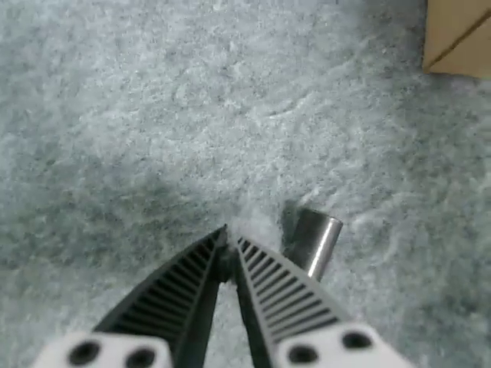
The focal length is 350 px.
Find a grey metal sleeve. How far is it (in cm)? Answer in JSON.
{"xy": [314, 244], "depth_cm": 14.1}
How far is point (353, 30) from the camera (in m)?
0.17
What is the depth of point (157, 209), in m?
0.16
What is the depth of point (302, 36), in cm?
16.6
